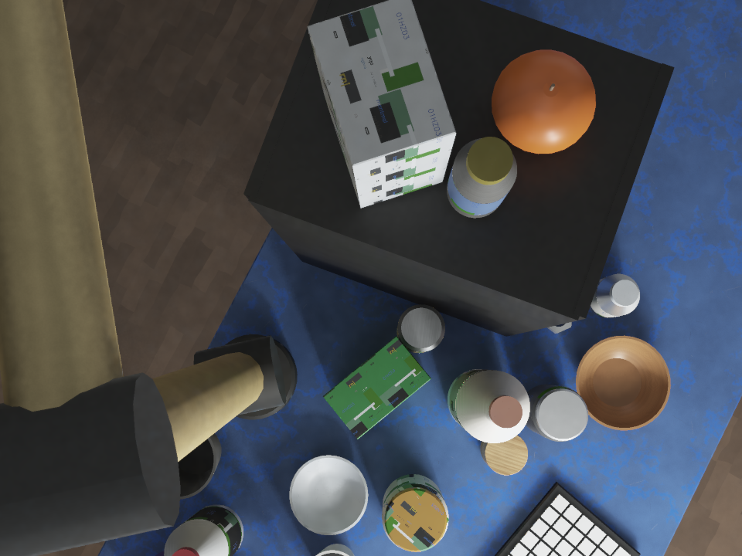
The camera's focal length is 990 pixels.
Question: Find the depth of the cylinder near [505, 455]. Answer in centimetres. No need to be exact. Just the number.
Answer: 115

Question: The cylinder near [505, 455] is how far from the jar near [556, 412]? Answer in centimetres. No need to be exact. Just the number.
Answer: 10

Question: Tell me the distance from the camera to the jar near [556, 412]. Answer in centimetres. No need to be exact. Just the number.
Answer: 110

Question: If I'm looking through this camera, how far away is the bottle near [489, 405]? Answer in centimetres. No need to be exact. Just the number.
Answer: 95

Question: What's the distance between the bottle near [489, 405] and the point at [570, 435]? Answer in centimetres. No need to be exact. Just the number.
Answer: 19

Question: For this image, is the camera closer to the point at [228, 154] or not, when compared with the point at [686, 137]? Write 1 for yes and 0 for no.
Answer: 0

